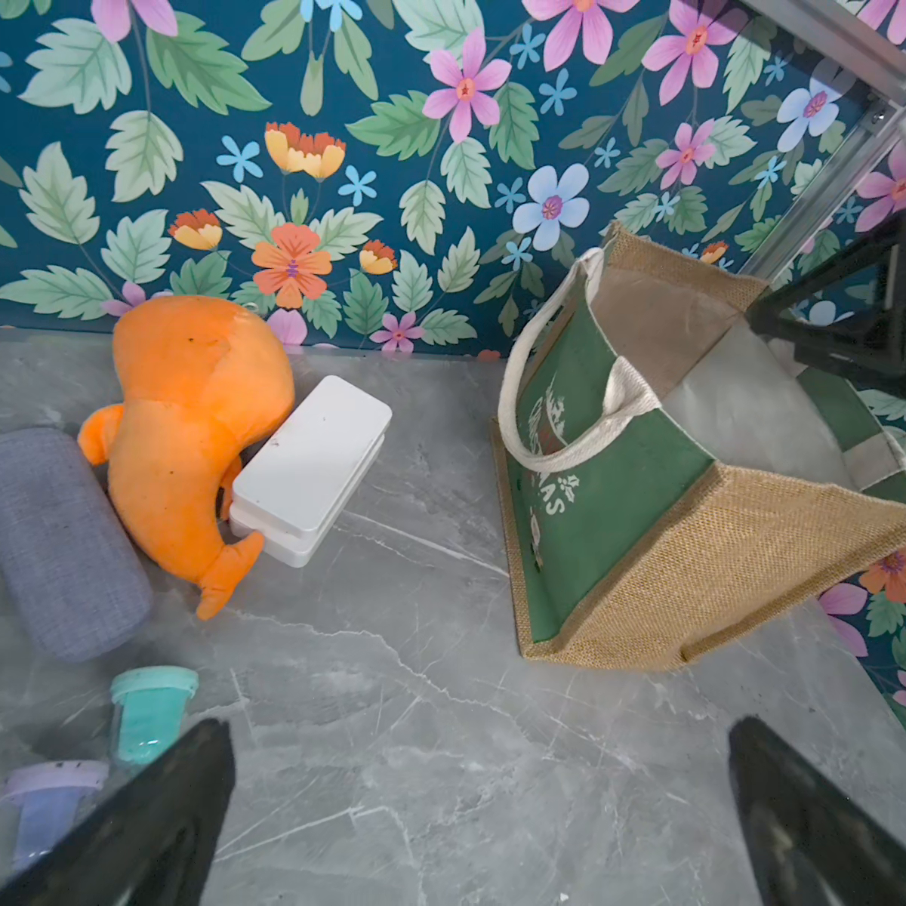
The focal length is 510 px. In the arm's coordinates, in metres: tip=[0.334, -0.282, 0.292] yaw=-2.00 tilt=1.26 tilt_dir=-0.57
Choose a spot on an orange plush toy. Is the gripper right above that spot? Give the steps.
Orange plush toy: pixel (196, 423)
Spot straight below the gripper: (293, 893)
Gap right in the image ≈ -0.132 m
Gap up in the image ≈ 0.227 m
Image right, in the arm's axes = (cos(yaw), sin(yaw)) = (cos(-2.00), sin(-2.00)) = (-0.416, -0.909)
Image up, in the arm's axes = (-sin(yaw), cos(yaw)) = (0.909, -0.416)
Move = gap right · image right + gap up · image up = -0.132 · (-0.416, -0.909) + 0.227 · (0.909, -0.416) = (0.261, 0.026) m
Target = tip + move = (0.334, -0.282) + (0.261, 0.026) = (0.595, -0.256) m
Length of the move = √(0.261² + 0.026²) = 0.262 m
Lined up (within 0.02 m)? 0.262 ≥ 0.02, so no
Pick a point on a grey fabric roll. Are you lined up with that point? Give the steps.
Grey fabric roll: pixel (54, 540)
Spot straight below the gripper: (293, 893)
Gap right in the image ≈ -0.180 m
Gap up in the image ≈ 0.144 m
Image right, in the arm's axes = (cos(yaw), sin(yaw)) = (cos(-2.00), sin(-2.00)) = (-0.416, -0.909)
Image up, in the arm's axes = (-sin(yaw), cos(yaw)) = (0.909, -0.416)
Move = gap right · image right + gap up · image up = -0.180 · (-0.416, -0.909) + 0.144 · (0.909, -0.416) = (0.206, 0.104) m
Target = tip + move = (0.334, -0.282) + (0.206, 0.104) = (0.540, -0.178) m
Length of the move = √(0.206² + 0.104²) = 0.231 m
Lined up (within 0.02 m)? 0.231 ≥ 0.02, so no
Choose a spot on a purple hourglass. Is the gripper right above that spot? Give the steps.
Purple hourglass: pixel (50, 801)
Spot straight below the gripper: (293, 893)
Gap right in the image ≈ -0.127 m
Gap up in the image ≈ 0.028 m
Image right, in the arm's axes = (cos(yaw), sin(yaw)) = (cos(-2.00), sin(-2.00)) = (-0.416, -0.909)
Image up, in the arm's axes = (-sin(yaw), cos(yaw)) = (0.909, -0.416)
Move = gap right · image right + gap up · image up = -0.127 · (-0.416, -0.909) + 0.028 · (0.909, -0.416) = (0.078, 0.104) m
Target = tip + move = (0.334, -0.282) + (0.078, 0.104) = (0.412, -0.178) m
Length of the move = √(0.078² + 0.104²) = 0.130 m
Lined up (within 0.02 m)? 0.130 ≥ 0.02, so no
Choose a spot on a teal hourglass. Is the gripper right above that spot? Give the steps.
Teal hourglass: pixel (151, 710)
Spot straight below the gripper: (293, 893)
Gap right in the image ≈ -0.099 m
Gap up in the image ≈ 0.070 m
Image right, in the arm's axes = (cos(yaw), sin(yaw)) = (cos(-2.00), sin(-2.00)) = (-0.416, -0.909)
Image up, in the arm's axes = (-sin(yaw), cos(yaw)) = (0.909, -0.416)
Move = gap right · image right + gap up · image up = -0.099 · (-0.416, -0.909) + 0.070 · (0.909, -0.416) = (0.105, 0.061) m
Target = tip + move = (0.334, -0.282) + (0.105, 0.061) = (0.439, -0.221) m
Length of the move = √(0.105² + 0.061²) = 0.121 m
Lined up (within 0.02 m)? 0.121 ≥ 0.02, so no
